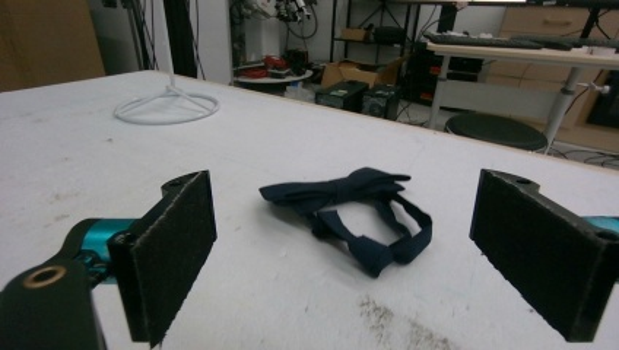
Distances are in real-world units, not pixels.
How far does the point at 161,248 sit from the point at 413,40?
3306 mm

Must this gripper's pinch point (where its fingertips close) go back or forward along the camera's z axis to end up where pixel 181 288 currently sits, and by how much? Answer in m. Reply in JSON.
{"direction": "back", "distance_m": 0.034}

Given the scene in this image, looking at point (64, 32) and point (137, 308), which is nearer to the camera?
point (137, 308)

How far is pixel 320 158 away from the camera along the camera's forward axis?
1.066 feet

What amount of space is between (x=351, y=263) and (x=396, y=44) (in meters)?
3.02

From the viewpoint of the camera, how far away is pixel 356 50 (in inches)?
130.84

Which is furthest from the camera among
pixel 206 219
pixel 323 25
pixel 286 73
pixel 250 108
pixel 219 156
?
pixel 323 25

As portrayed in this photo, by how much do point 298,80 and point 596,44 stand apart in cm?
222.1

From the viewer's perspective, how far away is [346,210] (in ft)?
0.81

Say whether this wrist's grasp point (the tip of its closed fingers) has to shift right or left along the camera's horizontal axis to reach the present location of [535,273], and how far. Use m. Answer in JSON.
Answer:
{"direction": "right", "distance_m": 0.046}

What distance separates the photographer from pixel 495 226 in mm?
91

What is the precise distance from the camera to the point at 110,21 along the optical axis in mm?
2086

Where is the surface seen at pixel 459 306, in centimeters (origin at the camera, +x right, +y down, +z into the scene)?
(8.1, 7.2, 17.1)

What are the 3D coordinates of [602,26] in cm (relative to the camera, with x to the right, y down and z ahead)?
(140.0, -70.6, 151.3)

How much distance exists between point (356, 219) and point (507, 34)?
2422 millimetres

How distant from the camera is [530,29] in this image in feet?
6.54

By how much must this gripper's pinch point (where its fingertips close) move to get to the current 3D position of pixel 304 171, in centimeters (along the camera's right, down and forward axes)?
(-1.3, -1.0, 18.6)

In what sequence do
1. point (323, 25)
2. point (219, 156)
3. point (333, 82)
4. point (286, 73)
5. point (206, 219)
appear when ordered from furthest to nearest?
point (323, 25), point (286, 73), point (333, 82), point (219, 156), point (206, 219)

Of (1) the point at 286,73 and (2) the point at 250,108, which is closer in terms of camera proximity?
(2) the point at 250,108

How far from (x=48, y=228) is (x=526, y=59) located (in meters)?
1.47

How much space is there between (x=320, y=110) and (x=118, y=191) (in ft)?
0.94

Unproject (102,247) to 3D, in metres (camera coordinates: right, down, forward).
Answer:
(-0.045, 0.016, 0.068)

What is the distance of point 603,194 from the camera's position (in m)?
0.28

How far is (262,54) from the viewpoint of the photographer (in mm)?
3135

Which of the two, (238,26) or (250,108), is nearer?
(250,108)

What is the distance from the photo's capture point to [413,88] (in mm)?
2738

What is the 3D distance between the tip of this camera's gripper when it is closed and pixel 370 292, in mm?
92
